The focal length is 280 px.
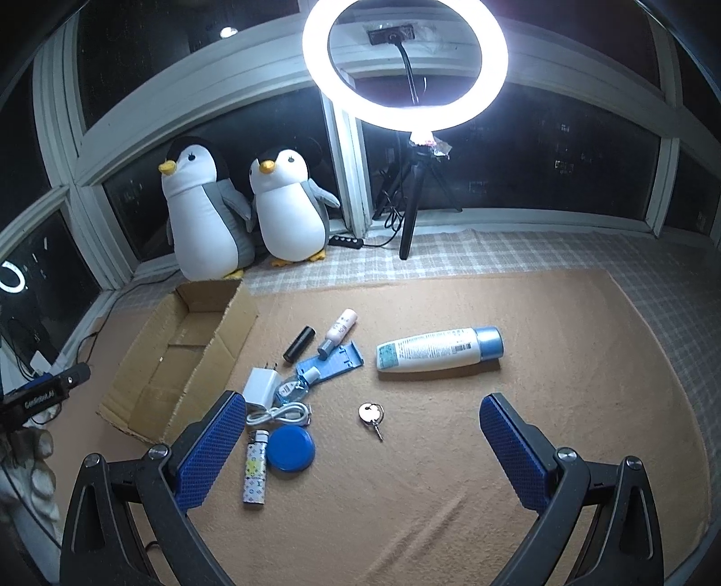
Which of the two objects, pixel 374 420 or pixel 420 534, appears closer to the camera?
pixel 420 534

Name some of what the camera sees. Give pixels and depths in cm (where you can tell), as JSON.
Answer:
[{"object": "ring light", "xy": [406, 59]}, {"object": "cardboard box", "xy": [180, 361], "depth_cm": 35.7}]

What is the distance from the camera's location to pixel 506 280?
0.394 meters

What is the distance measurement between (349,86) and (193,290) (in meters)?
0.401

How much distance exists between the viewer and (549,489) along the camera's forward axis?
0.053 metres

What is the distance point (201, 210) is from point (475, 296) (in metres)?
0.478

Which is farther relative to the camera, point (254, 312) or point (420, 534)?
point (254, 312)

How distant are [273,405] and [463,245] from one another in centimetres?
41.3

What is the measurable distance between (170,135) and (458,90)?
565 mm

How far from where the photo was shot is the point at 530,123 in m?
0.389

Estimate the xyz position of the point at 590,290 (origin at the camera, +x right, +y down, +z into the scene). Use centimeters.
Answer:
(38.3, -3.7, 35.0)

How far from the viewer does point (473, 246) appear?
1.555 feet

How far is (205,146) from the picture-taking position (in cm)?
38.0

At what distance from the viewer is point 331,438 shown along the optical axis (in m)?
0.262

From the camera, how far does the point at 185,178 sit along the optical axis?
374mm

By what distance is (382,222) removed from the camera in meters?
0.548

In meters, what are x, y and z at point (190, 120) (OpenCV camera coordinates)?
(-0.328, -0.369, 0.361)

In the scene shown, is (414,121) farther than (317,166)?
No
